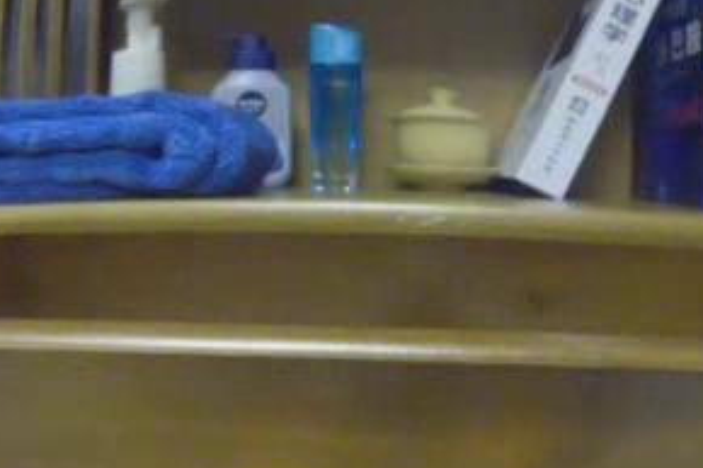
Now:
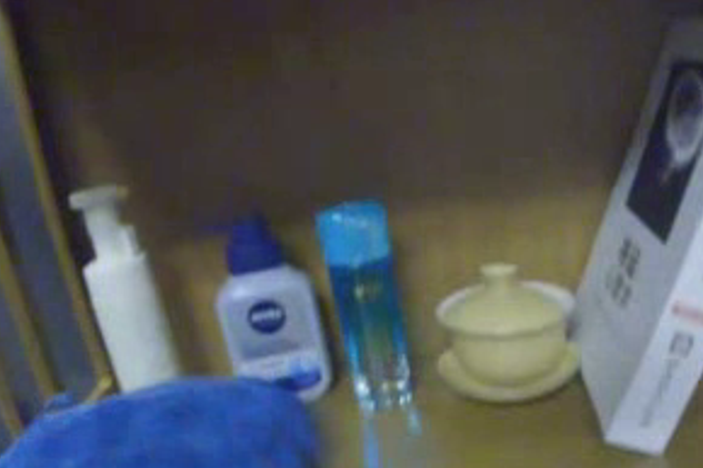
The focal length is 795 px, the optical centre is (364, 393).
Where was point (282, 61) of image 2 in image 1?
out of view
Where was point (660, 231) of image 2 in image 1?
[567, 56]
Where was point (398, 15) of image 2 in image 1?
out of view
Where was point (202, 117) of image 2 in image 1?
out of view
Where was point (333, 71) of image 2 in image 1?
out of view
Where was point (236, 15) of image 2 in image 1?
out of view
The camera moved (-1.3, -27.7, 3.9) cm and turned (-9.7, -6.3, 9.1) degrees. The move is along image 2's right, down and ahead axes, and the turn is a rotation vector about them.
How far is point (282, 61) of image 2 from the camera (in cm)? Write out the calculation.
Match in image 1: out of view, so can't triangulate
Estimated depth ≈ 47.6 cm
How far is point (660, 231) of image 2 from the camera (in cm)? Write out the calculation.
Match in image 1: (567, 56)
Lens distortion: too large to triangulate
Estimated depth ≈ 39.1 cm
